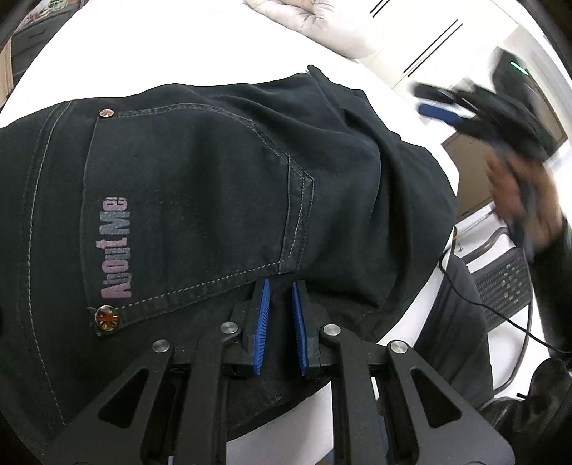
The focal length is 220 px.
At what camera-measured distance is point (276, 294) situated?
0.403 ft

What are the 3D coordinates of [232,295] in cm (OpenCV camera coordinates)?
(-2.6, 3.5, 11.7)

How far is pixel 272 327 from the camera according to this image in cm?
11.2

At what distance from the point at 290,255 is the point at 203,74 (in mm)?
232

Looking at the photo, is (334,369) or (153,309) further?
(153,309)

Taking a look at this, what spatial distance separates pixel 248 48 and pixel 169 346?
0.478 meters

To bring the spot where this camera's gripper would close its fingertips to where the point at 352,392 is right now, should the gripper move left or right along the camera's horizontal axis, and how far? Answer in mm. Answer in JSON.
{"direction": "right", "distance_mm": 20}

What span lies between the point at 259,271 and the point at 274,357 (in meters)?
0.049

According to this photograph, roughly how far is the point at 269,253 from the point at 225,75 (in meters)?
0.238

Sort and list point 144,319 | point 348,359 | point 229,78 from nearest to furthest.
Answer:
point 348,359
point 144,319
point 229,78

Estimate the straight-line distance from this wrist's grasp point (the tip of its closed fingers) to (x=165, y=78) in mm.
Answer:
236

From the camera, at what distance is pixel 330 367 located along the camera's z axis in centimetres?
6.5

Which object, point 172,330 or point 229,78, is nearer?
point 172,330

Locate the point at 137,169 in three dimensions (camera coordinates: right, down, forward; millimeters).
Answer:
(-81, -36, 104)

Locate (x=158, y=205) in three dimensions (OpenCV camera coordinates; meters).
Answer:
(-0.065, -0.015, 0.107)

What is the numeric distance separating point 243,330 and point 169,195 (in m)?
0.082

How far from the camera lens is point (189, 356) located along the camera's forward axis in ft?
0.220

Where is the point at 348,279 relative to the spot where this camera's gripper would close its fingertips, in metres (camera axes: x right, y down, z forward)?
(0.046, -0.004, 0.011)

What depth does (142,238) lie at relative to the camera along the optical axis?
0.096 metres

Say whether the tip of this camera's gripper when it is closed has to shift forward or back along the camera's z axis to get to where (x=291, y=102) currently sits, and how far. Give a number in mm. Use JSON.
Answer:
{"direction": "forward", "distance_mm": 42}

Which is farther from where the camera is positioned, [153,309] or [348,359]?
[153,309]

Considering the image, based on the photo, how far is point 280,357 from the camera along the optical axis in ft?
0.347

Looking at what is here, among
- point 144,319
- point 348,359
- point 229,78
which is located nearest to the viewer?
point 348,359

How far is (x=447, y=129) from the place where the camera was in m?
1.599

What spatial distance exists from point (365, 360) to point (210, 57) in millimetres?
366

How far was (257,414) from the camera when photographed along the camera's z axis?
0.088m

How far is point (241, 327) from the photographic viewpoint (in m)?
0.083
